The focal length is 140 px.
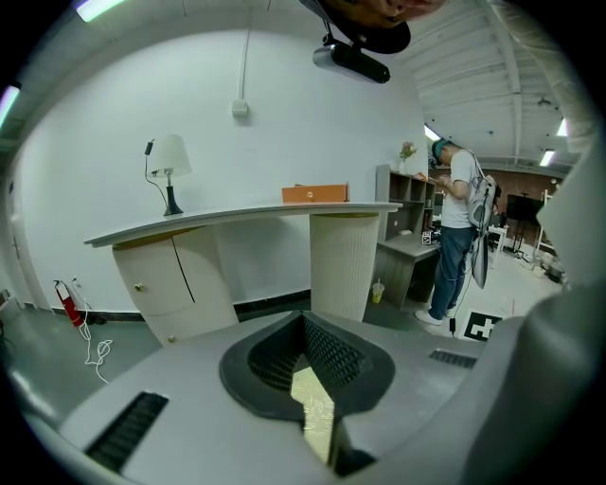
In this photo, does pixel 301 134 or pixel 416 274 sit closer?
pixel 301 134

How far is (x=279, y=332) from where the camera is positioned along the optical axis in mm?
81

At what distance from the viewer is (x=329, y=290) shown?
21.88 inches

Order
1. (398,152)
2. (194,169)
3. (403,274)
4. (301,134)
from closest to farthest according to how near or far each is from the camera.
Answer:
(194,169) < (301,134) < (403,274) < (398,152)

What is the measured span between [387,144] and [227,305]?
5.152 feet

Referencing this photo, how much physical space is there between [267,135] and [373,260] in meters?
0.860

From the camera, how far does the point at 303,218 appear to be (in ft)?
2.983

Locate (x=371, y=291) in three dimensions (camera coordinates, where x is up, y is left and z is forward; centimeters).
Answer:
(-40.4, -59.4, 108.0)

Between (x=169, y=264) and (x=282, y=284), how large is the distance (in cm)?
76.5

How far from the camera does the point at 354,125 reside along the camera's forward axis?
833 mm

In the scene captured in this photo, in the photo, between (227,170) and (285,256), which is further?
(285,256)

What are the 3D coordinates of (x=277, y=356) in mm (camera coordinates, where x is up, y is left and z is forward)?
(-72, 14, 76)

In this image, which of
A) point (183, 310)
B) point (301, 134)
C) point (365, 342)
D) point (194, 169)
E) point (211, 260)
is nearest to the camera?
point (365, 342)

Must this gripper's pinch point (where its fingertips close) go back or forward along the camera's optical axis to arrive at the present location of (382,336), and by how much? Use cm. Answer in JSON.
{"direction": "back", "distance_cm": 4.5}

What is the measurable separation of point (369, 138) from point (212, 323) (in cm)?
147.2

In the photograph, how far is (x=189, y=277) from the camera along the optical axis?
1.217ft

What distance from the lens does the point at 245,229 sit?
81.4cm

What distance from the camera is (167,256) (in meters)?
0.310

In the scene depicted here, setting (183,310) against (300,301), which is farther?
(300,301)

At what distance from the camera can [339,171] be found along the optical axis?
0.903m

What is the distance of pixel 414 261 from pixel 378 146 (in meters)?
0.919

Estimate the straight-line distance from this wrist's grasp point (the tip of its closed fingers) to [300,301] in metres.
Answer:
1.046

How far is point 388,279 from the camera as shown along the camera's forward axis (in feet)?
3.348

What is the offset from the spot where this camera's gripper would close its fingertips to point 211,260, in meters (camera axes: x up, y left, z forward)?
(-0.012, 0.322, 0.351)

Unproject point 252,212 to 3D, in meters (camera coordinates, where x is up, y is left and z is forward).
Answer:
(0.069, 0.110, 0.316)

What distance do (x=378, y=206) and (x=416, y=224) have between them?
132.2 cm

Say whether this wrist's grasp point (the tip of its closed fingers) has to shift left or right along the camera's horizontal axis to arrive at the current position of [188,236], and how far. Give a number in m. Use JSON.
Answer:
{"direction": "left", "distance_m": 0.337}
